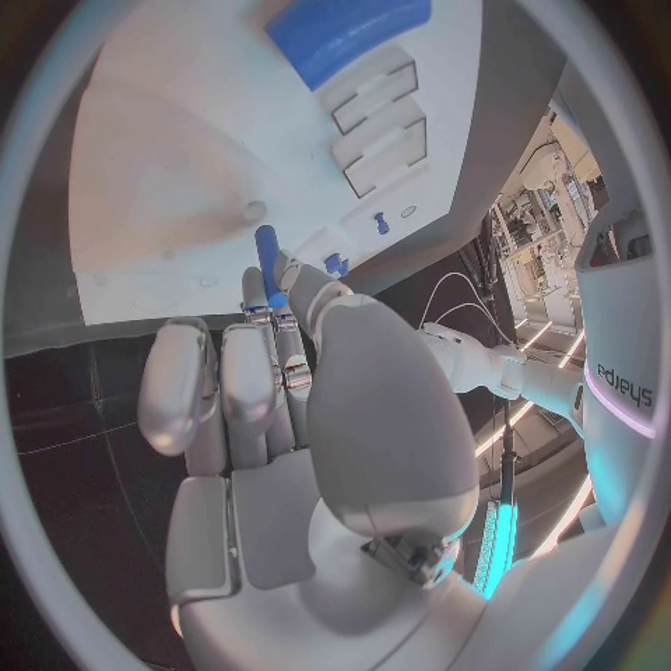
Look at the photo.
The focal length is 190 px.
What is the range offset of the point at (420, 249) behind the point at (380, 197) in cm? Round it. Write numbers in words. twenty-four centimetres
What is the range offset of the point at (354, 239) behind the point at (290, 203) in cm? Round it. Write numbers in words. ten centimetres
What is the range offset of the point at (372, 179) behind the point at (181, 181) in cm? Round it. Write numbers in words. five centimetres
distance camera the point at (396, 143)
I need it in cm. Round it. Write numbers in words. ten centimetres
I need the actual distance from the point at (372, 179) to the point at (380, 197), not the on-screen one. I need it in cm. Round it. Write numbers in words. five centimetres
